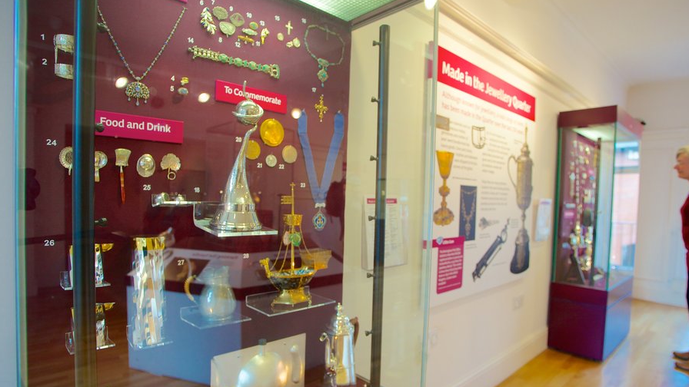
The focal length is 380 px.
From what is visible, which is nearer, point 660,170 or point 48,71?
point 48,71

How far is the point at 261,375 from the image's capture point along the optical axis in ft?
3.80

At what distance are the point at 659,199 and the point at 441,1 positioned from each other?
5.44 m

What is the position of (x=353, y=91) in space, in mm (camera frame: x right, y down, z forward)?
(36, -391, 1447)

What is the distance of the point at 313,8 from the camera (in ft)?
4.43

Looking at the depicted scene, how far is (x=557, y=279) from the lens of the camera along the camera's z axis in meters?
3.50

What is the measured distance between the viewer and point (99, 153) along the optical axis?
94 centimetres

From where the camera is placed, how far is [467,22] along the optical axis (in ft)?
7.33

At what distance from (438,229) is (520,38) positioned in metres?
1.79

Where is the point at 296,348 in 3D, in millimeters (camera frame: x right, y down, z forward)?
(-165, 539, 1322)

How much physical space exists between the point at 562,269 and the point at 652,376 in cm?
103

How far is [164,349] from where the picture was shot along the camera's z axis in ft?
3.46

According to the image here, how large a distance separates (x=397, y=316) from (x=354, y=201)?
1.66 feet

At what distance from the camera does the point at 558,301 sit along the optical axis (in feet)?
11.4

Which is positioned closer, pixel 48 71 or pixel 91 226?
pixel 91 226

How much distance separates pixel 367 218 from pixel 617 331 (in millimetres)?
3439

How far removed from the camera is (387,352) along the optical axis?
1.51m

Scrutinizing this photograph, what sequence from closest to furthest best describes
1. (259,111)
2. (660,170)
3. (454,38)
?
(259,111) < (454,38) < (660,170)

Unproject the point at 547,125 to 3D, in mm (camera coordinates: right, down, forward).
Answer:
(1856, -620, 3357)

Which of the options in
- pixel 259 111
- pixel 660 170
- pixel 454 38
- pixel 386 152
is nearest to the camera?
pixel 259 111

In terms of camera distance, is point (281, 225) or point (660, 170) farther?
point (660, 170)

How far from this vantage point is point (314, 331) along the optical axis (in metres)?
1.40

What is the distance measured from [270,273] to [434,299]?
1199mm
